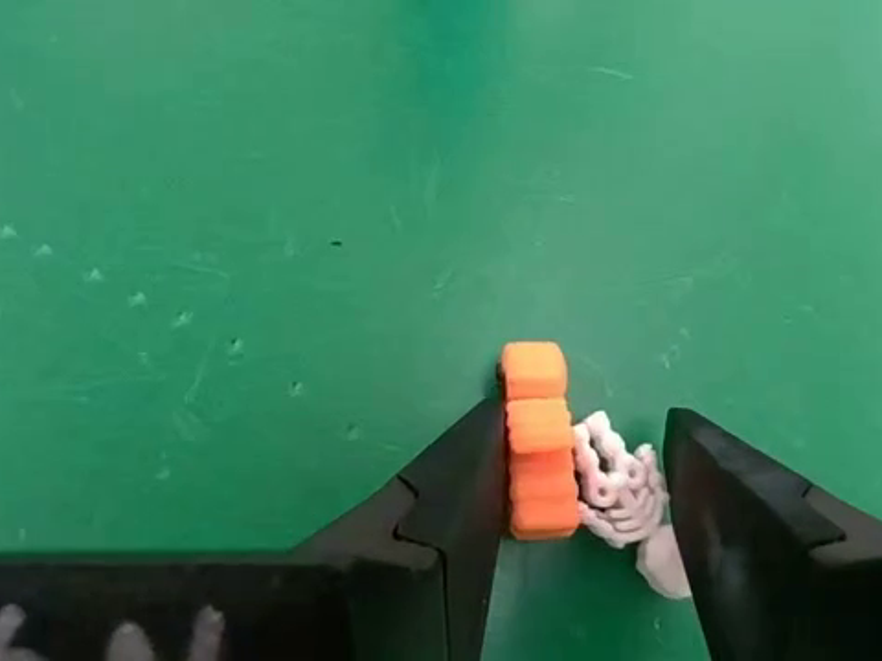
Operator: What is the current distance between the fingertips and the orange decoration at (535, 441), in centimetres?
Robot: 1.2 cm
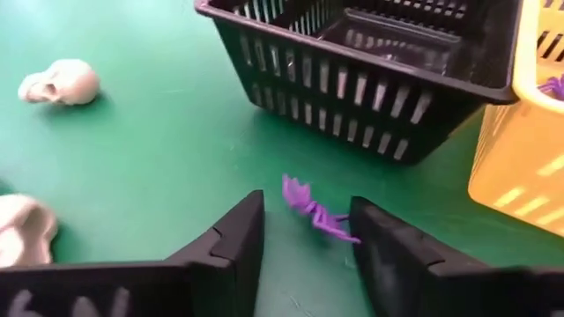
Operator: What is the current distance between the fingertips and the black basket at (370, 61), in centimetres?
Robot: 5.6 cm
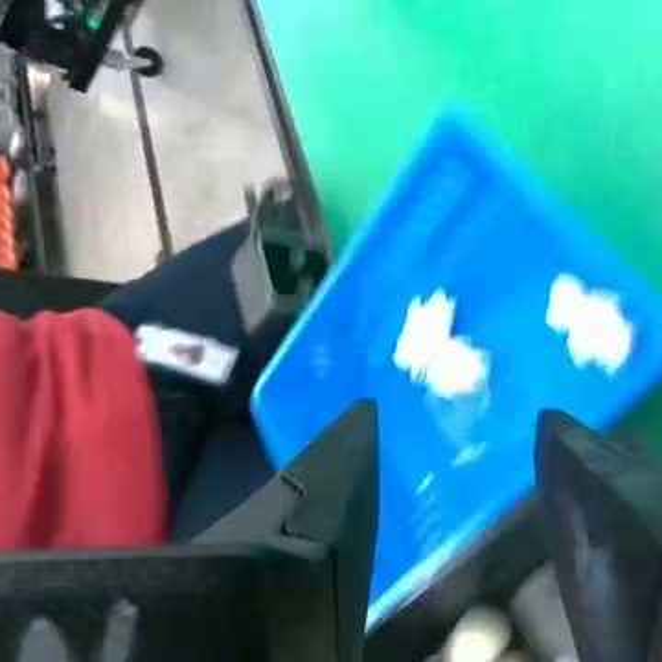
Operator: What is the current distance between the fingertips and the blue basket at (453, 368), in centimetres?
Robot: 14.0 cm
